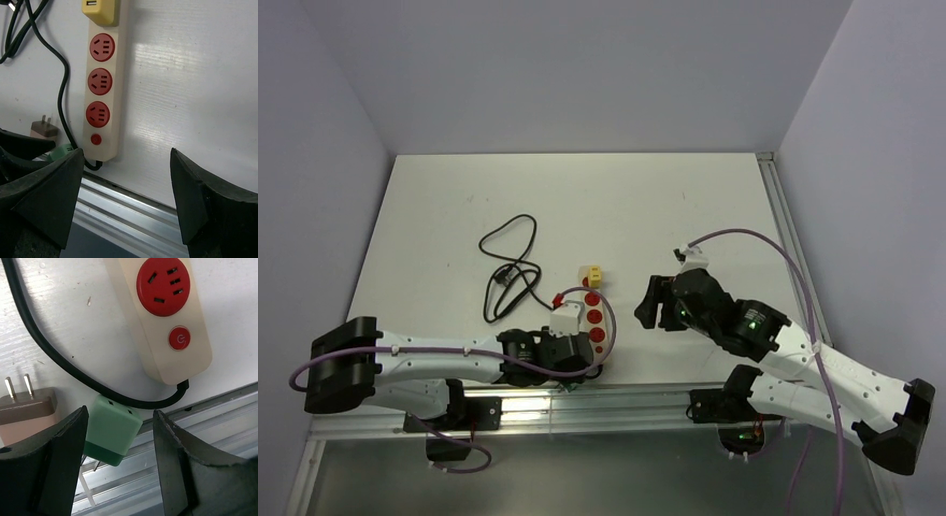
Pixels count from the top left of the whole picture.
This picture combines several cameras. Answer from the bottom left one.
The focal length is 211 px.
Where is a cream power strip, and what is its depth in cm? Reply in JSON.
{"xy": [172, 338], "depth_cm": 14.4}
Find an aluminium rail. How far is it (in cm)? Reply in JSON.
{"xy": [236, 414], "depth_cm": 21.2}
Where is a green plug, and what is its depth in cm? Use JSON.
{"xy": [113, 429], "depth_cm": 16.3}
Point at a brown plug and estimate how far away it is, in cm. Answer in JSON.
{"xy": [24, 411], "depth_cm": 14.4}
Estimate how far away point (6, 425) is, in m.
0.145
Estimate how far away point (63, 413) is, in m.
0.177
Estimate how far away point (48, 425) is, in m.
0.150
